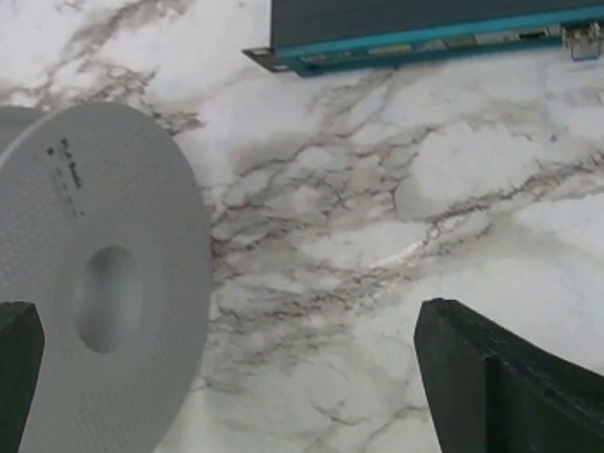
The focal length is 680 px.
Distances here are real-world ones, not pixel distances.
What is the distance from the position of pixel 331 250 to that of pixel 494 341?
29.1 centimetres

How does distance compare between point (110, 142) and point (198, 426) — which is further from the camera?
point (198, 426)

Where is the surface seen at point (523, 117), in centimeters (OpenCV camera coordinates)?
(11.8, -5.8, 37.0)

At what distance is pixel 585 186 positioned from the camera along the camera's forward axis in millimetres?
355

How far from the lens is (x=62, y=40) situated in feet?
1.640

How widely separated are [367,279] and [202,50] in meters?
0.190

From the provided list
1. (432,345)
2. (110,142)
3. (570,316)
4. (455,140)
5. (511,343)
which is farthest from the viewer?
(455,140)

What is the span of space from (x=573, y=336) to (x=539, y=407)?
284mm

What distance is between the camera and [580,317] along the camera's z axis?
35.1 cm

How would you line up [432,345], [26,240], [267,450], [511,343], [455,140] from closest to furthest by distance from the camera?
[511,343] → [432,345] → [26,240] → [455,140] → [267,450]

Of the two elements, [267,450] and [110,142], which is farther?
[267,450]

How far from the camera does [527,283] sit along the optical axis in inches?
14.26

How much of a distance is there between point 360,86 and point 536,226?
0.421ft

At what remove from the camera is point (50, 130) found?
0.292 metres

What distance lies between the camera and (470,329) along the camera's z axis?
12.1 cm

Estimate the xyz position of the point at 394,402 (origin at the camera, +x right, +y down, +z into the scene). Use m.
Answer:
(0.052, 0.098, 0.383)

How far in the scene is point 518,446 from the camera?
0.321ft

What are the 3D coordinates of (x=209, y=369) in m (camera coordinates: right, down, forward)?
(-0.060, 0.091, 0.430)

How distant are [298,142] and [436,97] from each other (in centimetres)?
8.6

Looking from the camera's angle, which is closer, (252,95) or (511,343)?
(511,343)

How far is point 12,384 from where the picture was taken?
12.8 cm

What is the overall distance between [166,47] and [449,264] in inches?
9.54

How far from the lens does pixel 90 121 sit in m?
0.315
